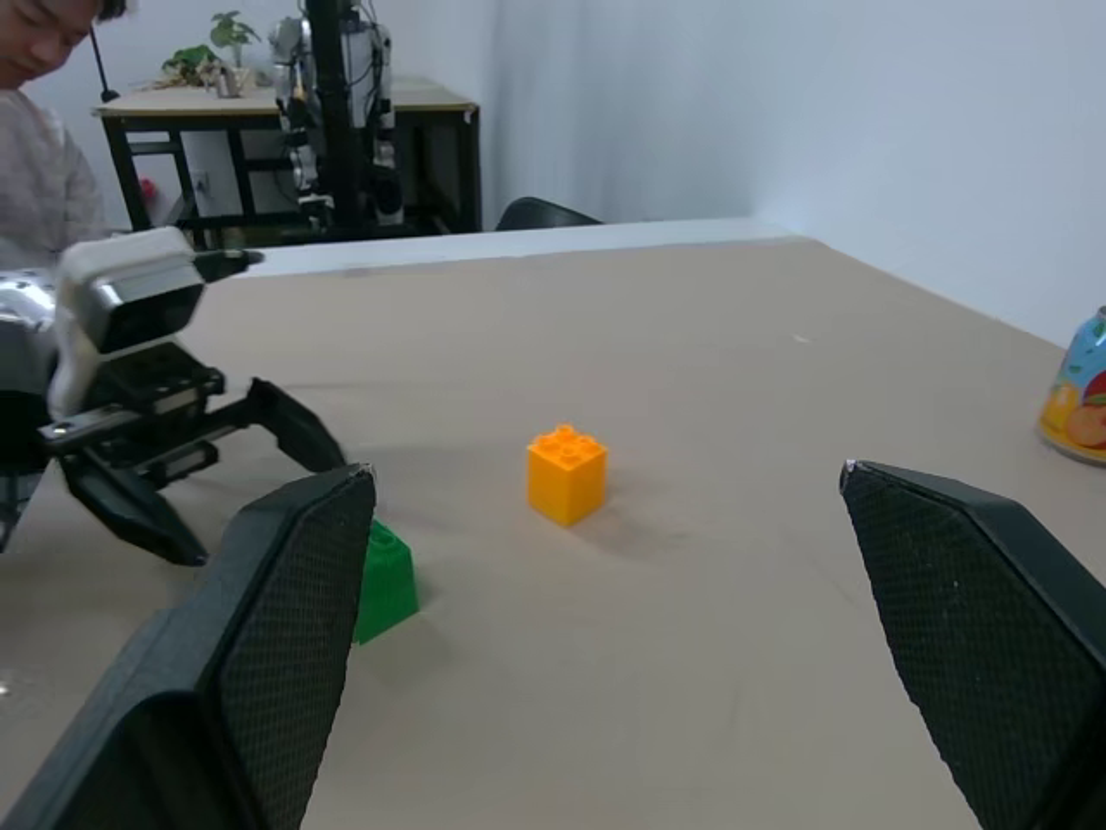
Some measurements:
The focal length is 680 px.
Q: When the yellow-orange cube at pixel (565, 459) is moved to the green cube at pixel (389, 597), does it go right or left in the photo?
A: Left
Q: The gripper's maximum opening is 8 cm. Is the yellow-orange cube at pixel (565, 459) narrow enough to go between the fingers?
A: Yes
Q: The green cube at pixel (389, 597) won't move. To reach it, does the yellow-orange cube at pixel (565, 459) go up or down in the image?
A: Down
